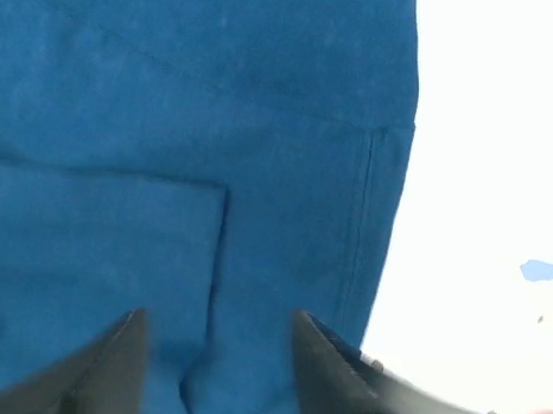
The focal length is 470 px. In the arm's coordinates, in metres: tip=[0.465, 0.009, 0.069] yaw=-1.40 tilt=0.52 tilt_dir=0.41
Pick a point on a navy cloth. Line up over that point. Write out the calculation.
Navy cloth: at (71, 150)
Where the gripper would land: (235, 259)
Offset right in the picture ≈ -0.070 m
Offset up in the picture ≈ 0.045 m
Picture right, in the arm's axes = (cos(yaw), sin(yaw)) = (cos(-1.40), sin(-1.40)) = (0.170, -0.985)
Picture up, in the arm's axes = (-sin(yaw), cos(yaw)) = (0.985, 0.170)
Move = offset right × picture right + offset up × picture up = -0.070 × (0.170, -0.985) + 0.045 × (0.985, 0.170) = (0.032, 0.077) m
Goal = tip + move = (0.465, 0.009) + (0.032, 0.077) = (0.497, 0.086) m
Length of the move = √(0.032² + 0.077²) = 0.083 m
Lined up to begin with (within 0.02 m)? 0.083 ≥ 0.02, so no
